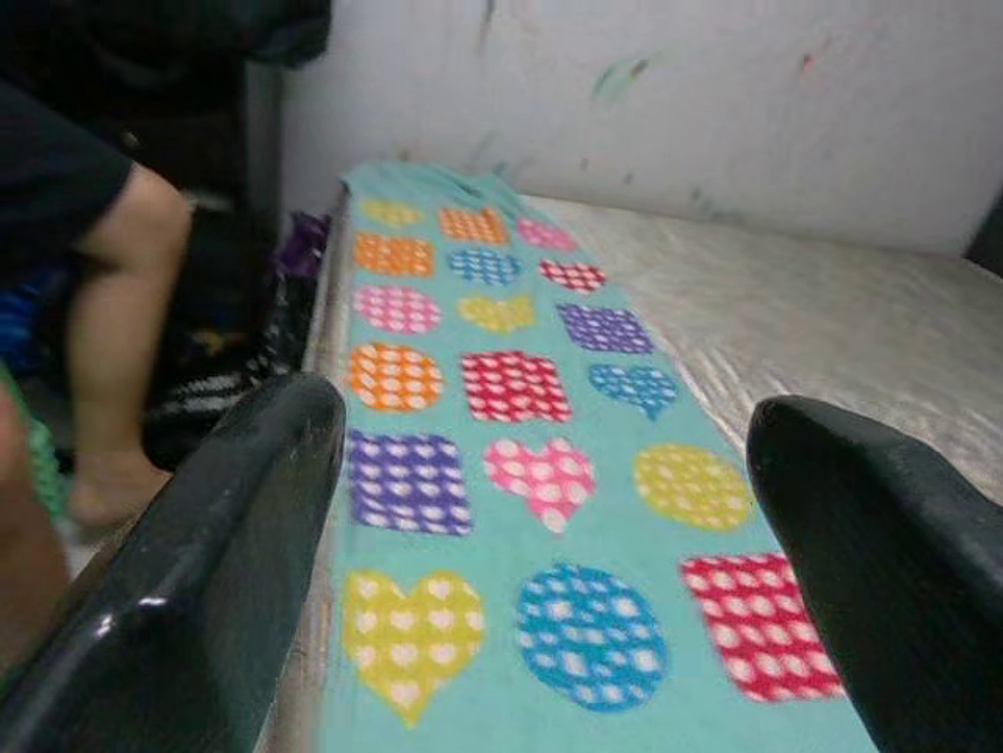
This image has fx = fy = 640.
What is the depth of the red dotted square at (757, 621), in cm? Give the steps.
Real span ~ 13.8 cm
Endpoints: (729, 556), (791, 698)
Apparent span = sqrt((791 - 729)**2 + (698 - 556)**2) = 155 px
Depth = focal length * real span / apparent span = 640 * 13.8 / 155 = 57.0 cm
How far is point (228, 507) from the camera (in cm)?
6.3
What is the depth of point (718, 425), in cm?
81.7
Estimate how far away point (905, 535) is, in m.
0.065
